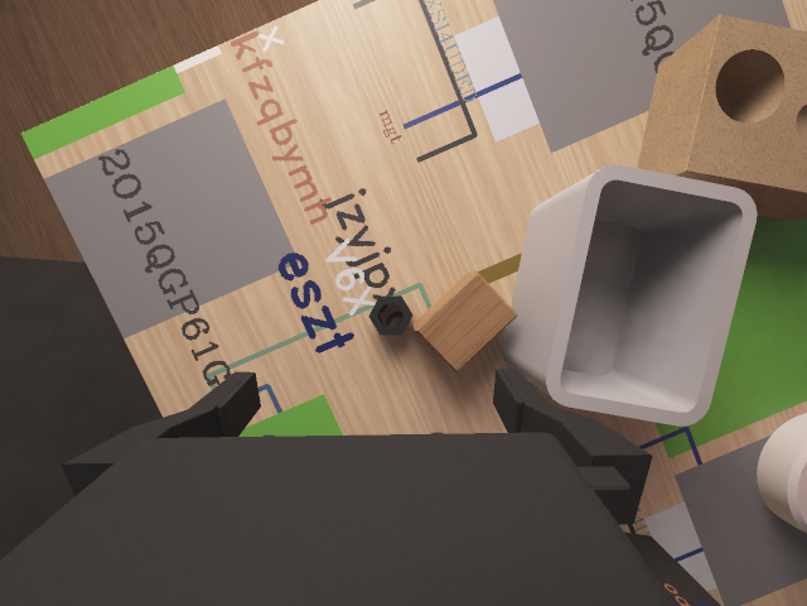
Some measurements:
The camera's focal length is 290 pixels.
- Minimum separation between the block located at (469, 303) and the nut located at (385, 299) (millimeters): 4
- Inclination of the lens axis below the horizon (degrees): 86
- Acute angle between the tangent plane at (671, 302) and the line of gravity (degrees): 0
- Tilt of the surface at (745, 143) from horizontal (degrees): 0
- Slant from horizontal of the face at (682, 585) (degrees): 90
